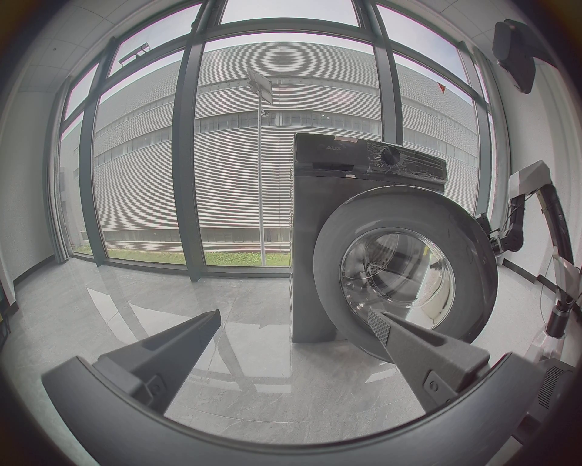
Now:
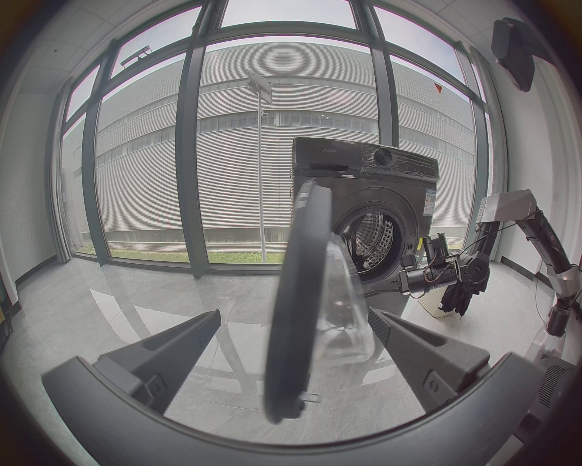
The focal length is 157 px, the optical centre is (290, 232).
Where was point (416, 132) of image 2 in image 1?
[417, 133]
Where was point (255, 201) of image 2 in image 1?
[255, 201]
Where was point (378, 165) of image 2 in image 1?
[385, 165]
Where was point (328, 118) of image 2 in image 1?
[330, 117]
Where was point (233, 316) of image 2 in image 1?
[230, 322]
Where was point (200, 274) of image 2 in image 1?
[197, 277]
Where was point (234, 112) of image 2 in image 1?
[233, 110]
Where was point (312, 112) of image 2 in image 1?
[313, 110]
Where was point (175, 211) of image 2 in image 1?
[173, 211]
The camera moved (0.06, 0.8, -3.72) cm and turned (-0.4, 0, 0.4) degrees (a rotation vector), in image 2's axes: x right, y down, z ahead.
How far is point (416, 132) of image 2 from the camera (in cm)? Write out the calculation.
Match in image 1: (417, 133)
Lens distortion: too large to triangulate
Depth by eye ≈ 96.0 cm
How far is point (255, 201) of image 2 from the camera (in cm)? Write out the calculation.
Match in image 1: (255, 201)
Lens distortion: small
Corrected for the turn = (255, 201) rotated by (0.4, 0, -0.4) degrees = (255, 200)
Disparity in y = 200 - 201 = -1 px, too small to triangulate
Depth by eye ≈ 114.2 cm
